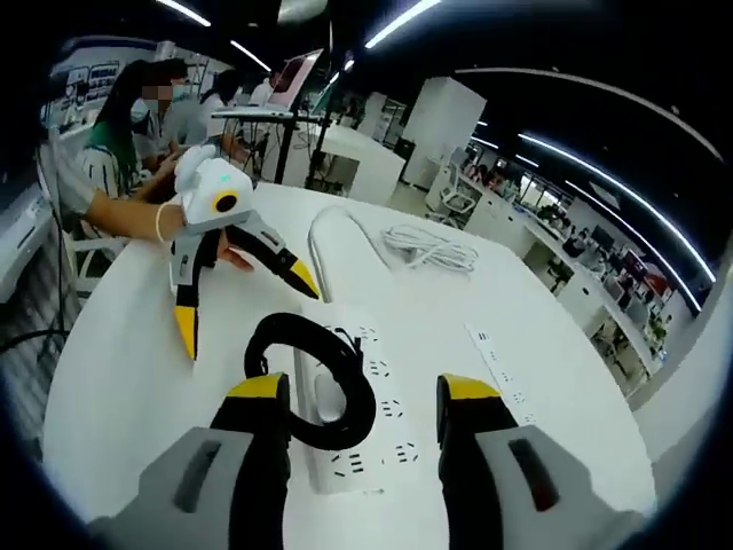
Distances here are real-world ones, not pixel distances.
measured distance point (451, 282) to point (302, 363) - 365 mm.
distant one of point (302, 363), point (401, 194) - Point (401, 194).
point (406, 180) distance to camera - 4368 mm.
deeper object, point (407, 143) vs point (242, 213) - Point (407, 143).
point (451, 282) distance from viewpoint - 490 mm.
depth reading for point (233, 340) - 229 mm.
spatial distance point (242, 213) to point (401, 194) - 3815 mm.
